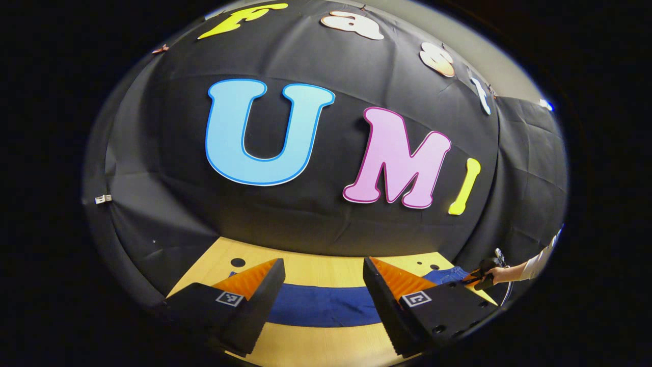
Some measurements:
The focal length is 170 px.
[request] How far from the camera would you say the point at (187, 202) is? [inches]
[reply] Approximately 16.7 inches.
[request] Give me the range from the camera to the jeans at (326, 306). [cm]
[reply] The jeans at (326, 306) sits about 35.9 centimeters away.
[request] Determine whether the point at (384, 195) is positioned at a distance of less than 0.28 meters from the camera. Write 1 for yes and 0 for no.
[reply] 0
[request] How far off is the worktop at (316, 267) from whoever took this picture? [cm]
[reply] It's 54.5 centimeters away.
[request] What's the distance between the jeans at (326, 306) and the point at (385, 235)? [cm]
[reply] About 36.1 centimeters, straight-line.
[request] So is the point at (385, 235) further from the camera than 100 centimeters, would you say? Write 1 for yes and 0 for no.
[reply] 0
